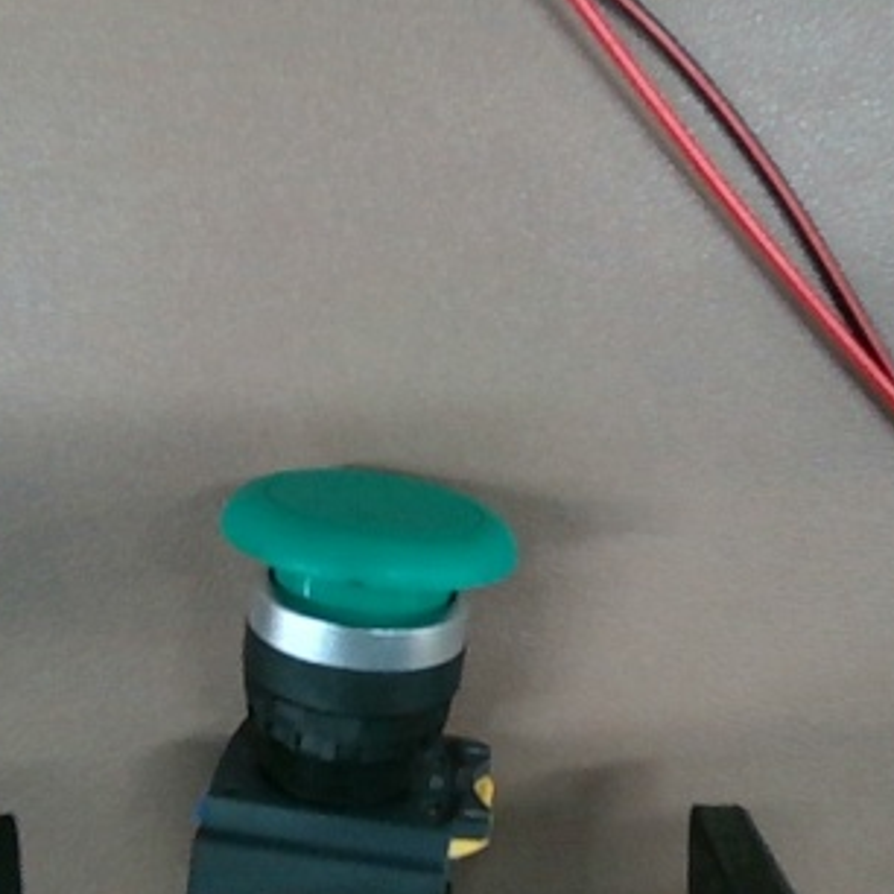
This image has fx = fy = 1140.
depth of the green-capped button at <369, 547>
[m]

0.142 m

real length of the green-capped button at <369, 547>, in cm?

3.5 cm

